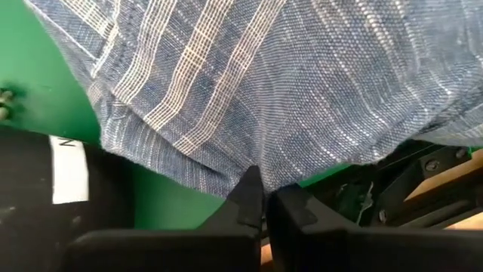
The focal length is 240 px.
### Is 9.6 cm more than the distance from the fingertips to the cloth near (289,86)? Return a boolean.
true

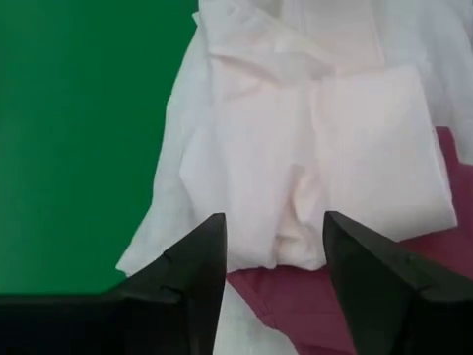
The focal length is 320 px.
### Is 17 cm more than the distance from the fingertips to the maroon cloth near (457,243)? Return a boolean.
true

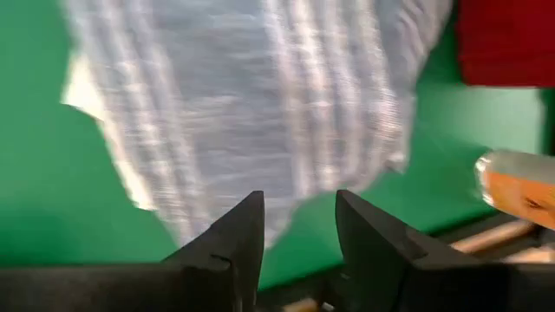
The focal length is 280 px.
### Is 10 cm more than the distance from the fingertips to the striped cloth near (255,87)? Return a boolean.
true

